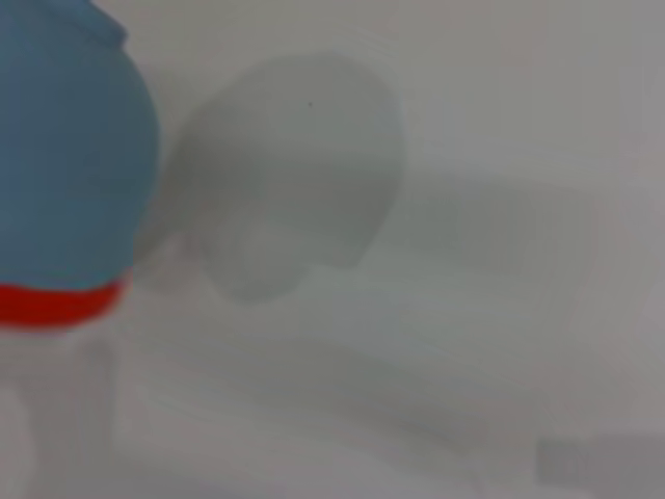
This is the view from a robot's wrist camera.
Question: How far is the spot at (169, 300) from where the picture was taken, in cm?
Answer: 34.5 cm

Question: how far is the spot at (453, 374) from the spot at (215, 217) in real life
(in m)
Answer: 0.158 m

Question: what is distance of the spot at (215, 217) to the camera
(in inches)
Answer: 13.8 in

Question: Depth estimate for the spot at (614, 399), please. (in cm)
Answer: 25.5 cm

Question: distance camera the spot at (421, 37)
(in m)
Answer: 0.341 m

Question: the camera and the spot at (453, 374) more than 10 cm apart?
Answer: yes

